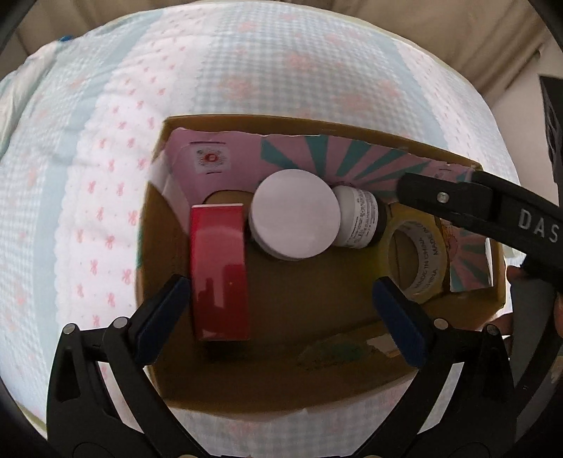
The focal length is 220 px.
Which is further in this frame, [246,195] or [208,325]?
[246,195]

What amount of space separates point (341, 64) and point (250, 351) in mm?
438

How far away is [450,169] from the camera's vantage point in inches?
6.96

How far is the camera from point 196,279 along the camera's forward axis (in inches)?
5.74

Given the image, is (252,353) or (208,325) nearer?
(208,325)

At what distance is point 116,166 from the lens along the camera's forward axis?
0.637ft

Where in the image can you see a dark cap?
(381,221)

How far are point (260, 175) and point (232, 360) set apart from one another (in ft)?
0.54

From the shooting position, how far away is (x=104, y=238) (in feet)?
0.56

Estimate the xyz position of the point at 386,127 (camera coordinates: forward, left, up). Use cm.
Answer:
(27.5, -15.4, 13.8)

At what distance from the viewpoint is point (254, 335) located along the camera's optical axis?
0.18 meters

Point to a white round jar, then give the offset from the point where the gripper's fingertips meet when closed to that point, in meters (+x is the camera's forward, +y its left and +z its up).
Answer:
(293, 218), offset (0.026, -0.008, 0.036)

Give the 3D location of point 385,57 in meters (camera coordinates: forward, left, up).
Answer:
(0.350, -0.236, 0.372)

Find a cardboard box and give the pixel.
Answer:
[165, 197]

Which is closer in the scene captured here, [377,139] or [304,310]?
[377,139]

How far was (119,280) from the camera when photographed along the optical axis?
6.61 inches

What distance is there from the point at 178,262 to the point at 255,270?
0.252 feet

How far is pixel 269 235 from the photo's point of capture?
151 millimetres

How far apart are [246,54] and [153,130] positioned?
19.2cm

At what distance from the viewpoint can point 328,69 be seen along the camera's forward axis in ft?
0.95

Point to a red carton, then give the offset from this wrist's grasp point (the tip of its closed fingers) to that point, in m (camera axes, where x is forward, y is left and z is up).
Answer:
[217,267], offset (0.021, 0.047, 0.000)
